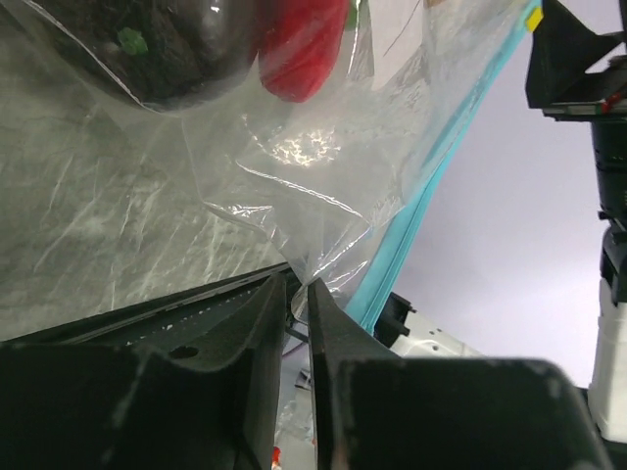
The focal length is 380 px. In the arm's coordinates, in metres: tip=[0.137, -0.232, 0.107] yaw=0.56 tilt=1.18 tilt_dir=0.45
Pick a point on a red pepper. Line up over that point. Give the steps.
Red pepper: at (299, 53)
Going straight down, the gripper lands at: (99, 205)
Error right in the picture ≈ 0.030 m
Error up in the picture ≈ 0.074 m
Picture right, in the arm's axes = (cos(yaw), sin(yaw)) = (cos(0.56), sin(0.56)) = (0.847, 0.531)
Picture up, in the arm's axes = (-sin(yaw), cos(yaw)) = (-0.531, 0.847)
Move = error right × picture right + error up × picture up = 0.030 × (0.847, 0.531) + 0.074 × (-0.531, 0.847) = (-0.014, 0.079) m
Target = tip + move = (0.137, -0.232) + (-0.014, 0.079) = (0.123, -0.153) m
Length of the move = √((-0.014)² + 0.079²) = 0.080 m
Lined up before the move (within 0.02 m)? 0.080 ≥ 0.02, so no
